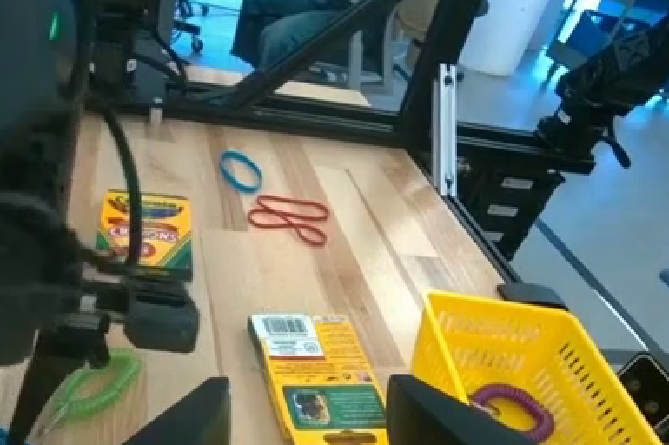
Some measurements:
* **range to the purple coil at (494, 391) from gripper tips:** 30.6cm
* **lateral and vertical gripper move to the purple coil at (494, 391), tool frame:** right: 14.3cm / down: 12.9cm
